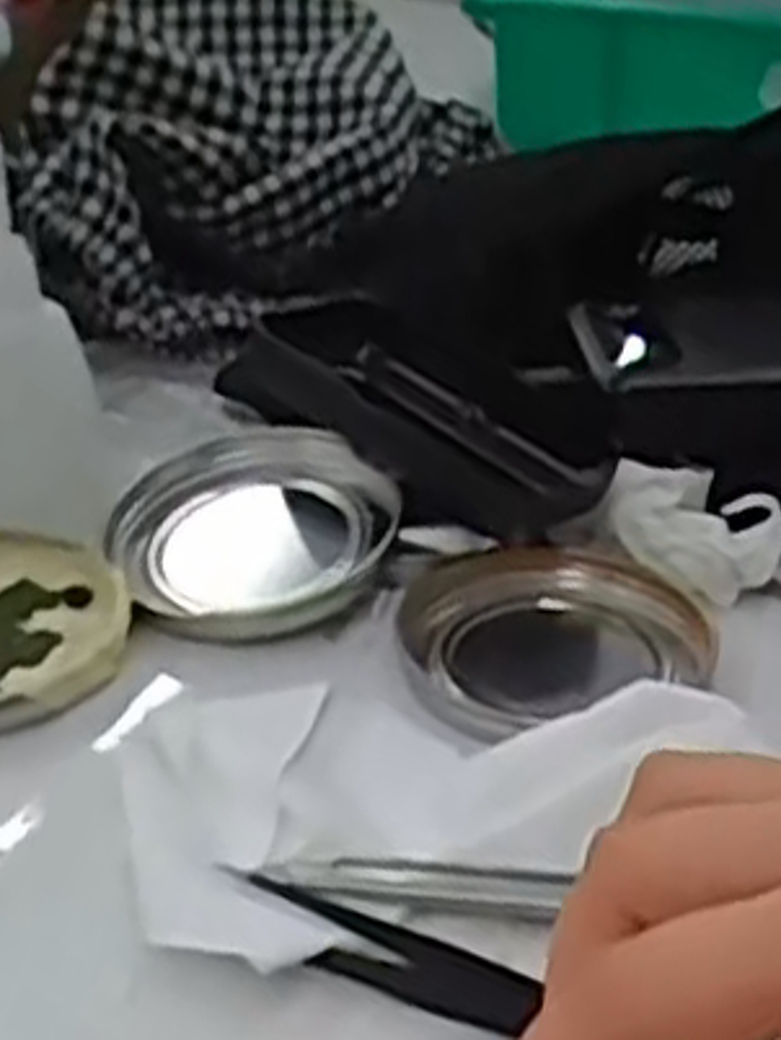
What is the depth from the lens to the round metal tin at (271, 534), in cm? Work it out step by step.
Opposite edges: (104, 532), (397, 532)
Real span across the view ≈ 7.8 cm
Span in pixels = 397 − 104 = 293 px
Focal length ≈ 1690 px
Depth = focal length × real span / span in pixels = 1690 × 7.8 / 293 = 45.0 cm
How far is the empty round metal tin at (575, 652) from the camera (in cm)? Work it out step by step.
Opposite edges: (411, 685), (705, 613)
Real span across the view ≈ 7.7 cm
Span in pixels = √((705 − 411)² + (685 − 613)²) = 303 px
Depth = focal length × real span / span in pixels = 1690 × 7.7 / 303 = 42.9 cm
